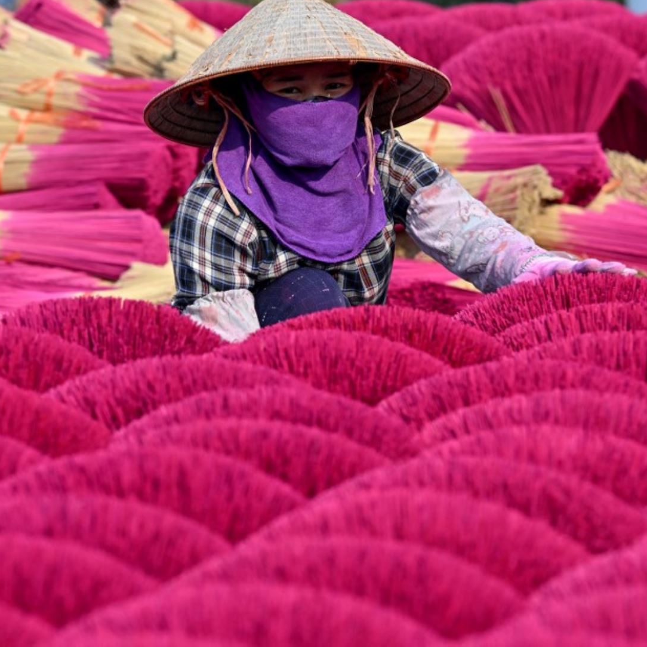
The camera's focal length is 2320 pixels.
the floral patterned sleeve near (469,234) depth (from camera) (feet) = 10.6
the woven straw hat near (292,46) range from camera (feet) = 10.2
viewer distance to the purple scarf near (304,173) (feet) = 10.5
